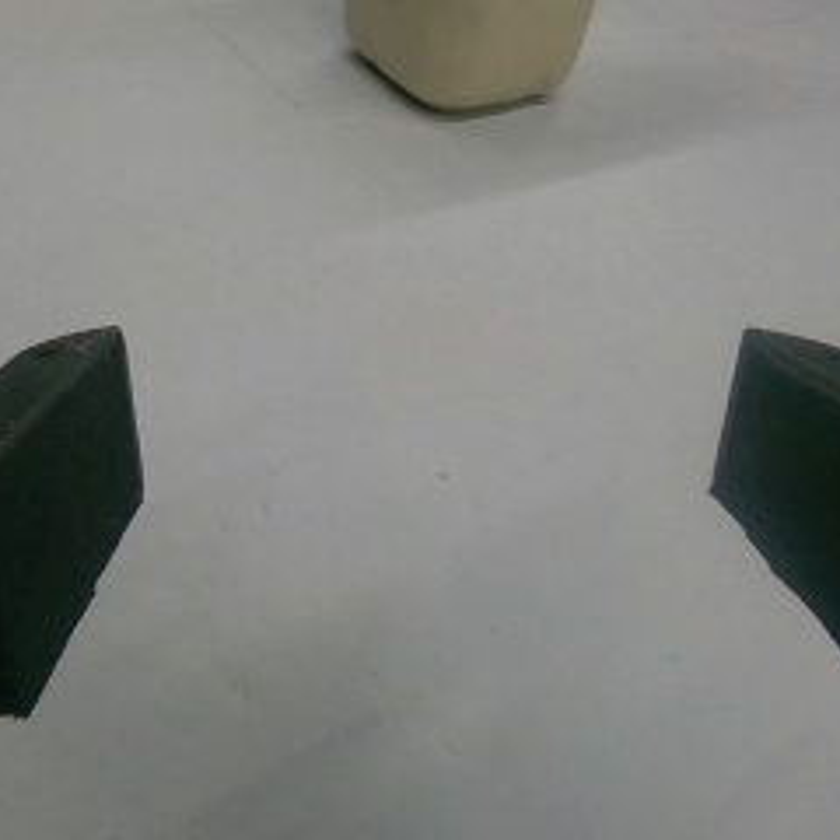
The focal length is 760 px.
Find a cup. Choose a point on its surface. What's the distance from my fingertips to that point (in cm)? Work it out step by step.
Where the fingertips would meet: at (426, 387), depth ≈ 10.8 cm
Cup: at (467, 50), depth ≈ 27.7 cm
Ahead = object depth − fingertip depth = 27.7 − 10.8 = 16.9 cm
Right of the fingertips ≈ 2.3 cm
Down from the fingertips ≈ -13.1 cm
Total distance = √(ahead² + right² + down²) = √(16.9² + 2.3² + (-13.1)²) = 21.5 cm
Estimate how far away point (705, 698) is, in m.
0.153
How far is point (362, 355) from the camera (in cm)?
20.5
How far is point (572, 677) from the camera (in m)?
0.152
